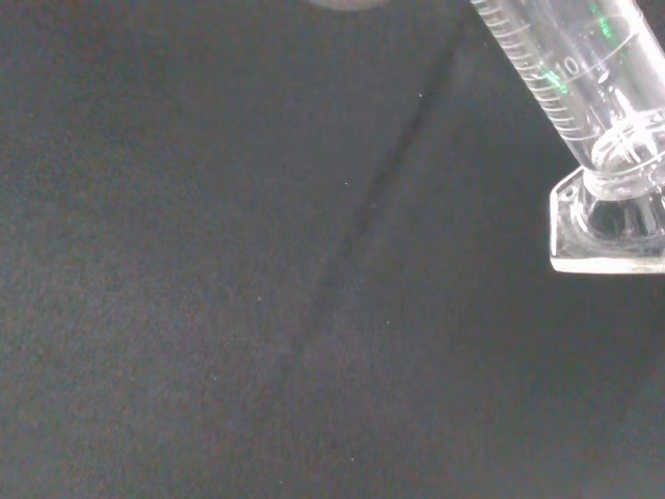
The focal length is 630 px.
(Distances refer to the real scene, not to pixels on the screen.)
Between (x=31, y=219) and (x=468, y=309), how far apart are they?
0.218 meters

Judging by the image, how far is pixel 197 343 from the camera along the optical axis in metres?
0.294

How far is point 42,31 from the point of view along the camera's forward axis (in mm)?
247

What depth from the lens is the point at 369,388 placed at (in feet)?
1.093

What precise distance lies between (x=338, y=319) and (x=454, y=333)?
0.230 feet

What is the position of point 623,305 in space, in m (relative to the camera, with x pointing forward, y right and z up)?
(0.387, 0.174, -0.033)

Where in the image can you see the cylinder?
(577,89)

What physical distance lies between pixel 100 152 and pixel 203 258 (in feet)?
0.205

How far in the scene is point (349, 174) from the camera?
306 millimetres

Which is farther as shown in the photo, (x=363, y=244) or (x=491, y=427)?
(x=491, y=427)

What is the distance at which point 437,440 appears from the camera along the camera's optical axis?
35.6 centimetres

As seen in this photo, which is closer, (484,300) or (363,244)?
(363,244)

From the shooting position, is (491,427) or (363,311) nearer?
(363,311)

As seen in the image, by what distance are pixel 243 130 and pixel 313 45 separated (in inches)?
1.97

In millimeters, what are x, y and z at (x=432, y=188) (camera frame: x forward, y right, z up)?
(324, 50, 32)

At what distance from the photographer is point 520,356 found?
366 mm

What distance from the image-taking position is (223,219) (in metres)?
0.288

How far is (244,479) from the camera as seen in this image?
316mm
